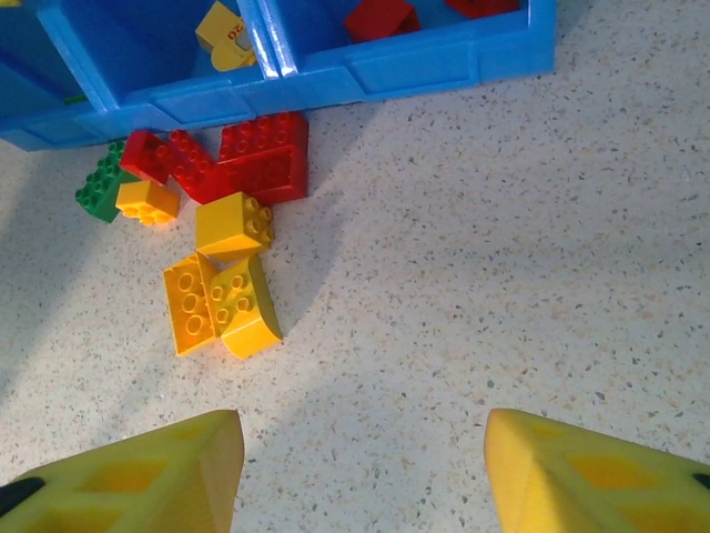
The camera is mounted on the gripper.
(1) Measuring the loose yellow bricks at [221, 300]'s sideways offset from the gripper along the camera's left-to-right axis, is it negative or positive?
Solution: negative
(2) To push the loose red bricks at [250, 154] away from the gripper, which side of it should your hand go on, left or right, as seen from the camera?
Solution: right
